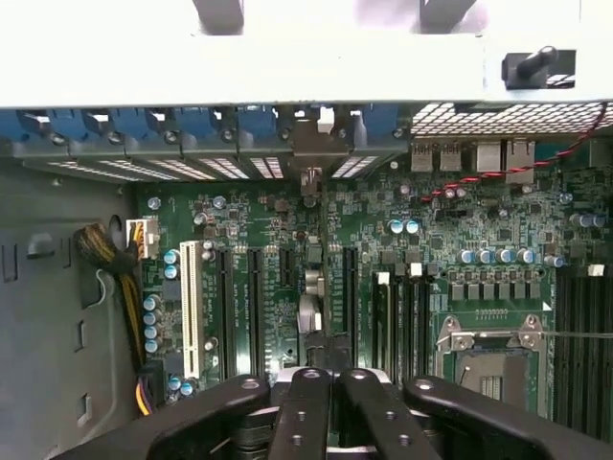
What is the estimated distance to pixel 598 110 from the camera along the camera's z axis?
142mm

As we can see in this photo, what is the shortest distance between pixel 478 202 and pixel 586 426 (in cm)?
17.1

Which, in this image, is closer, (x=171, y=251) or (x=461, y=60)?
(x=461, y=60)

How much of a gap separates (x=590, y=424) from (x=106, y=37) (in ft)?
1.123

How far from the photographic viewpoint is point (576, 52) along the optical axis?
9.7 cm

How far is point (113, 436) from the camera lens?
0.078 m

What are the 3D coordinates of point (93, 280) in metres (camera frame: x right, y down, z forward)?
(-0.113, 0.024, 0.200)

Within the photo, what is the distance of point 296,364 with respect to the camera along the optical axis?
0.248 meters

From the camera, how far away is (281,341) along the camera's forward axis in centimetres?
24.8

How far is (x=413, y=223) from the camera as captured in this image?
0.782 ft

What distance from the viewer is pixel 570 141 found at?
0.227 meters

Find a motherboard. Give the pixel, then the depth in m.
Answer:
[286,287], 0.245 m

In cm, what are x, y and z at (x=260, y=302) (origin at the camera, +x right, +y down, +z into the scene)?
(-2.9, 4.4, 24.3)

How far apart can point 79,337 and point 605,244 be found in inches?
12.76

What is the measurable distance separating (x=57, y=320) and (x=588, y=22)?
1.240 ft

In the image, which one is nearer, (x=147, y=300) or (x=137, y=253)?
(x=137, y=253)

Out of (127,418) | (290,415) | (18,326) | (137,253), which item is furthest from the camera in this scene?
(127,418)

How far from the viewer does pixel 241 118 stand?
0.401 ft
